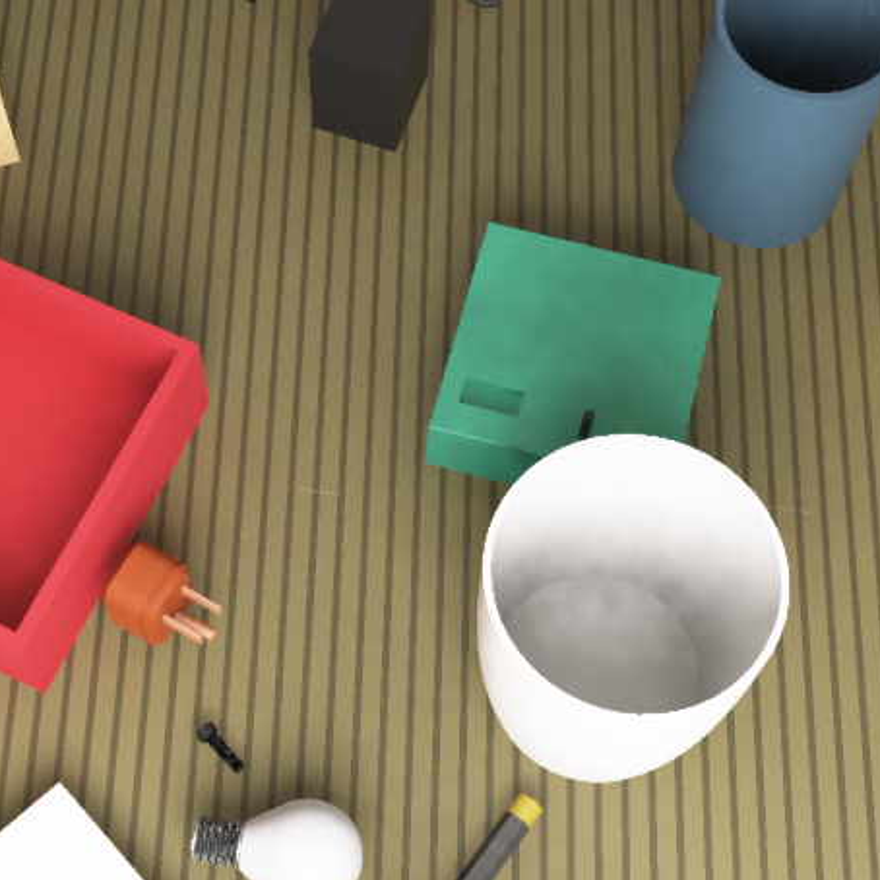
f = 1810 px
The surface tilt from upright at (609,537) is 6 deg.
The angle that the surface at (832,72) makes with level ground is 90 deg.
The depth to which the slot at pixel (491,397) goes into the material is 0.5 centimetres.
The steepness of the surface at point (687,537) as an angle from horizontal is 86 deg.
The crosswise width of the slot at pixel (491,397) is 1.1 centimetres.
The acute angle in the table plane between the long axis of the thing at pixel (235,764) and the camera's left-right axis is 46 deg.
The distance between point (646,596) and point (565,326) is 10.6 centimetres.
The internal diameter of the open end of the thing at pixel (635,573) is 9.1 centimetres.
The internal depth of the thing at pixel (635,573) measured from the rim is 10.7 centimetres.
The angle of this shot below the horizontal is 66 deg.
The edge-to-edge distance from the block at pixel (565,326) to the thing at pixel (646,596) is 2.3 centimetres.
